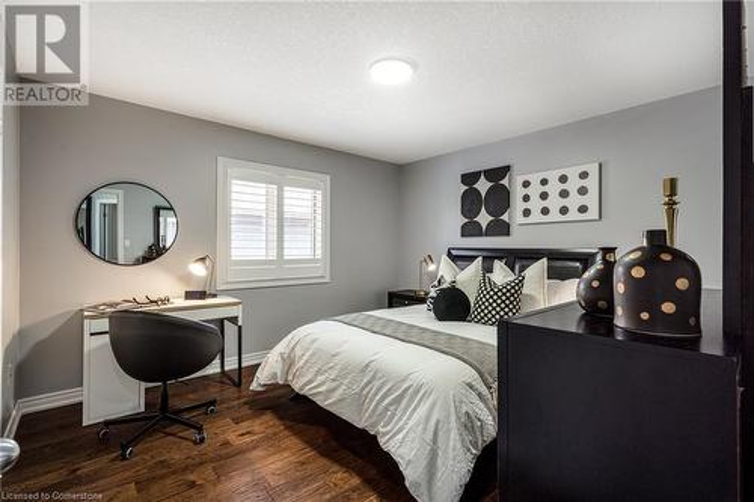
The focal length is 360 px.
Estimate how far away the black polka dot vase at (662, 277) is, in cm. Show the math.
Endpoints: (658, 229), (658, 336)
True span ≈ 22.1 cm
Span in the image = 336 - 229 = 107 px
Depth = focal length × true span / span in the image = 360 × 22.1 / 107 = 74.4 cm
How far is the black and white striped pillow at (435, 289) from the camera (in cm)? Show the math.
Endpoints: (454, 278), (427, 310)
True span ≈ 40.3 cm
Span in the image = √((454 - 427)² + (310 - 278)²) = 42 px
Depth = focal length × true span / span in the image = 360 × 40.3 / 42 = 345.4 cm
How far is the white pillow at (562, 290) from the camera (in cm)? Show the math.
Endpoints: (547, 291), (576, 291)
True span ≈ 24.3 cm
Span in the image = 576 - 547 = 29 px
Depth = focal length × true span / span in the image = 360 × 24.3 / 29 = 301.7 cm
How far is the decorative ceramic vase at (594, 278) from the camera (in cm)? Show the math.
Endpoints: (598, 247), (594, 315)
True span ≈ 19.0 cm
Span in the image = √((598 - 594)² + (315 - 247)²) = 68 px
Depth = focal length × true span / span in the image = 360 × 19.0 / 68 = 100.6 cm
